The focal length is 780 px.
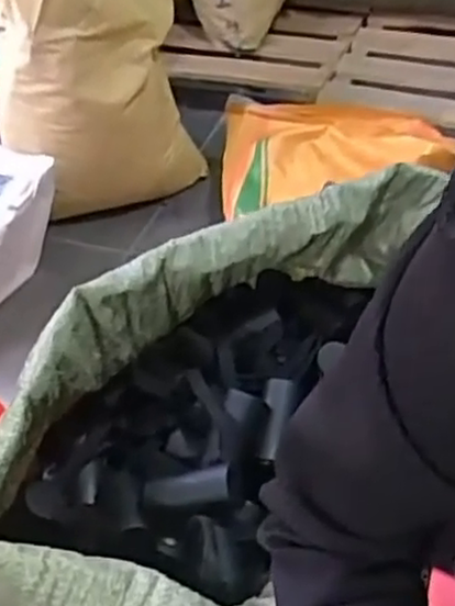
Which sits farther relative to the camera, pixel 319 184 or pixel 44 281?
pixel 44 281

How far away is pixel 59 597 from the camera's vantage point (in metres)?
0.410

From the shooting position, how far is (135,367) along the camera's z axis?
0.593m

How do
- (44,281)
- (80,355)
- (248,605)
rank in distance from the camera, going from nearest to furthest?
1. (248,605)
2. (80,355)
3. (44,281)

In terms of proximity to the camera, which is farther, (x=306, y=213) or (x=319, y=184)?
(x=319, y=184)

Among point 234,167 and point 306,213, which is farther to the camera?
point 234,167

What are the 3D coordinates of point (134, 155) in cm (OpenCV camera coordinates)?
(-19.2, -31.0, 170.3)

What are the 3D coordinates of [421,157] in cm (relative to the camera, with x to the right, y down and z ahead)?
(36.9, -27.5, 147.2)

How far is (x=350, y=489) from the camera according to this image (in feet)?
1.006

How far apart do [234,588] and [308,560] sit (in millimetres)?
164

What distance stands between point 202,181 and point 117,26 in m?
0.412

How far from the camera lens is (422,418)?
264 mm

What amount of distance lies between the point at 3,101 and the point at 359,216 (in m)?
1.277

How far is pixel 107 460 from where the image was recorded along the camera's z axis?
0.588 m

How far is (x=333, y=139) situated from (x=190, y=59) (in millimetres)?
575

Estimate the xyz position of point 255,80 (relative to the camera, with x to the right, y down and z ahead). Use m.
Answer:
(0.070, -0.521, 1.882)

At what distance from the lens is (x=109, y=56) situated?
1.510 metres

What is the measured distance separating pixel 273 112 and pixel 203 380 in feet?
3.858

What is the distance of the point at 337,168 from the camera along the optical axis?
150.0 centimetres

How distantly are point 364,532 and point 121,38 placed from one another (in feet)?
4.439

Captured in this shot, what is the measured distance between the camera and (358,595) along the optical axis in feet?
1.071

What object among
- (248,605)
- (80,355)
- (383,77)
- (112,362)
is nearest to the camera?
(248,605)

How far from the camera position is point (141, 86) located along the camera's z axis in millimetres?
1583
